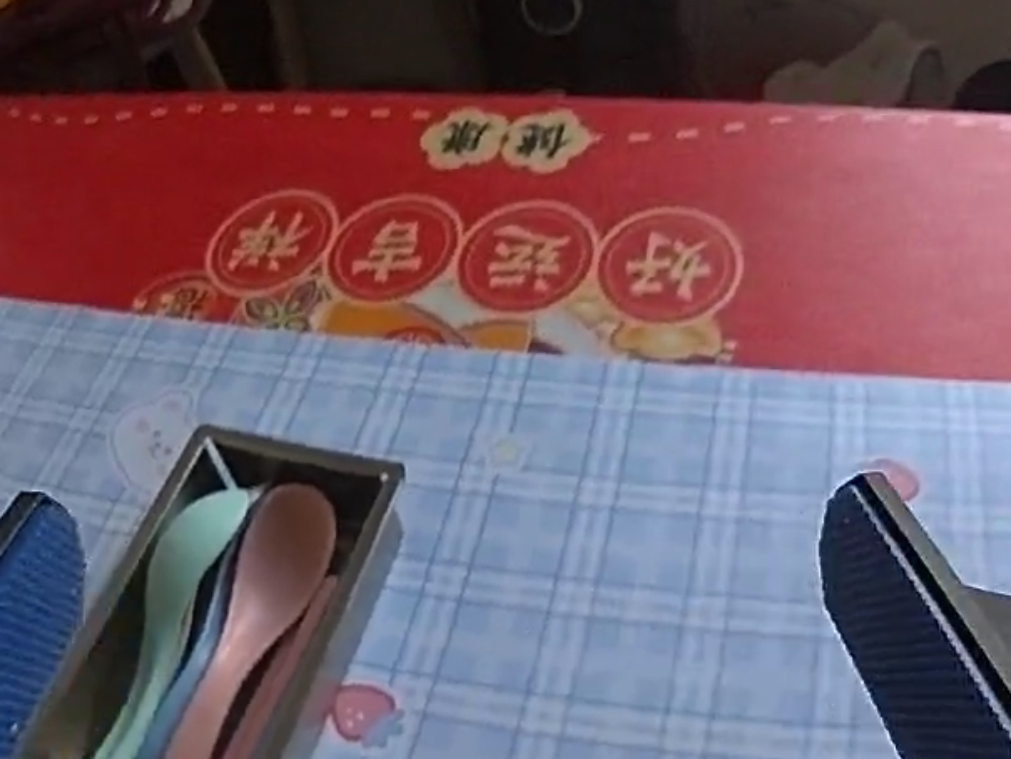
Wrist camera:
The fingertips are 0.24 m off the table.
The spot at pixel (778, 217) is 0.00 m above the table.
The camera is 0.35 m above the table.
